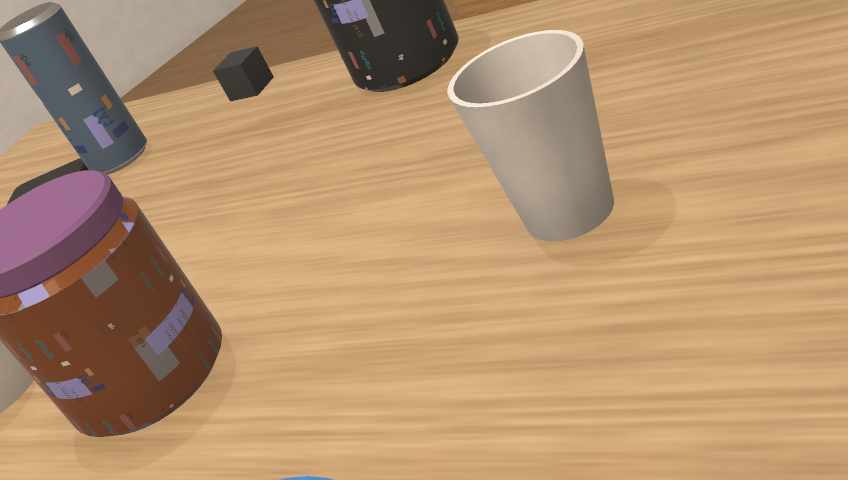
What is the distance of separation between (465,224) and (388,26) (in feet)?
0.68

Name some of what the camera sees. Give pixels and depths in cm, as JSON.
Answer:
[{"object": "jar", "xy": [100, 306], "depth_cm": 43.0}, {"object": "cup", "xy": [539, 131], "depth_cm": 41.5}]

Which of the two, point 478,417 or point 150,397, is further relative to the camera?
point 150,397

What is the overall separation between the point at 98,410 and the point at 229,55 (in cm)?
41.9

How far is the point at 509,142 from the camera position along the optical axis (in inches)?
16.56

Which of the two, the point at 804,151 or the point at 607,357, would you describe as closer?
the point at 607,357

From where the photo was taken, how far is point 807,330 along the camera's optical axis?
352 mm

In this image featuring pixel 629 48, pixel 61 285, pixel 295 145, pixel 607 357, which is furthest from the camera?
pixel 295 145

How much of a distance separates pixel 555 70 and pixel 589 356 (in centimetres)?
14.6

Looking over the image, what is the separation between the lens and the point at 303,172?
632 mm

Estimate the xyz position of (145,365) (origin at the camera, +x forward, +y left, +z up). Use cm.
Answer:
(45.0, 13.2, -6.0)

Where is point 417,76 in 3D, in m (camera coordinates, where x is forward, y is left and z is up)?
(0.670, 0.005, 0.116)

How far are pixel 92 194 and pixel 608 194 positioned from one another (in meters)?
0.24

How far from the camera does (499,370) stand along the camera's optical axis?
401 mm

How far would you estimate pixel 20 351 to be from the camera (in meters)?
0.44

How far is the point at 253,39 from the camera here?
3972 mm

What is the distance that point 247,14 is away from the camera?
4313mm

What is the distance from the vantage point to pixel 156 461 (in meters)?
0.44
